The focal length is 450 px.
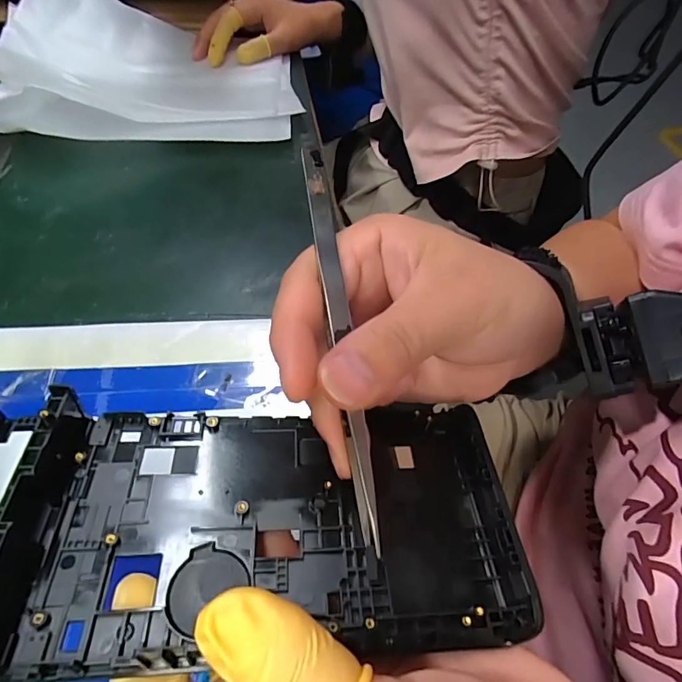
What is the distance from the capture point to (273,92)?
0.42 metres

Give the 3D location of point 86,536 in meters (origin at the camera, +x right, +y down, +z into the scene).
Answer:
(-0.074, 0.057, 0.129)

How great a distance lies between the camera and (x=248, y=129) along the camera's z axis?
0.38 metres

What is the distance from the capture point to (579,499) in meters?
0.29

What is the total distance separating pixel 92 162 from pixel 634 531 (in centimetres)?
43.0

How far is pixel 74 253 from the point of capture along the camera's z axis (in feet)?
1.01

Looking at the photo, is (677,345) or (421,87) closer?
(677,345)

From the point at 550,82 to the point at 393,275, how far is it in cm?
38.4

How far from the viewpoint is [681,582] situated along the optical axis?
16.4 centimetres

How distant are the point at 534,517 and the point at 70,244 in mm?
369

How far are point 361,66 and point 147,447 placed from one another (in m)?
0.59

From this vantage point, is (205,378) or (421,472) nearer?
(421,472)

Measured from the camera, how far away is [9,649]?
109 millimetres

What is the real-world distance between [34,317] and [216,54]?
34.0 cm

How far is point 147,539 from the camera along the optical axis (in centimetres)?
13.1

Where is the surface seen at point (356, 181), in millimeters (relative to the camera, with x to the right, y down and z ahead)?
(19, -199, 557)

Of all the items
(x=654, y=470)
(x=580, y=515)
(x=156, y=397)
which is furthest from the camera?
(x=580, y=515)

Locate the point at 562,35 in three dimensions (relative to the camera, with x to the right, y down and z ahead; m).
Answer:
(0.189, -0.260, 0.380)

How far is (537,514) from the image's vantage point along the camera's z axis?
11.76 inches

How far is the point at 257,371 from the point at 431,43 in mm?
329

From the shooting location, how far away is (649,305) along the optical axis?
0.508 ft

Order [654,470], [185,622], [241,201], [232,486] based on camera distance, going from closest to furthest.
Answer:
[185,622]
[232,486]
[654,470]
[241,201]

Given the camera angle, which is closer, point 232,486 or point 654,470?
point 232,486
